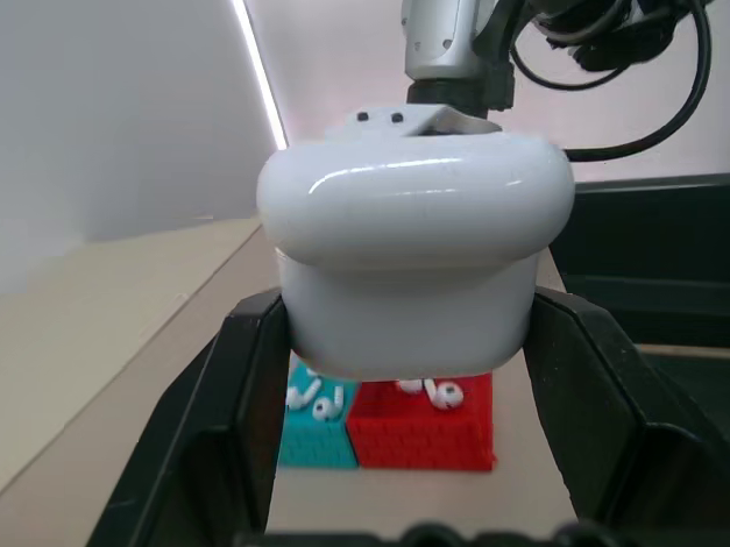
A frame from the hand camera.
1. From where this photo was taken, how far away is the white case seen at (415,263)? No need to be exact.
Roughly 7 cm from the viewpoint.
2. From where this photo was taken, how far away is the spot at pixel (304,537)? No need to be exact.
Roughly 5 cm from the viewpoint.
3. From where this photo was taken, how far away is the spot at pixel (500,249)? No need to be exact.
Roughly 7 cm from the viewpoint.
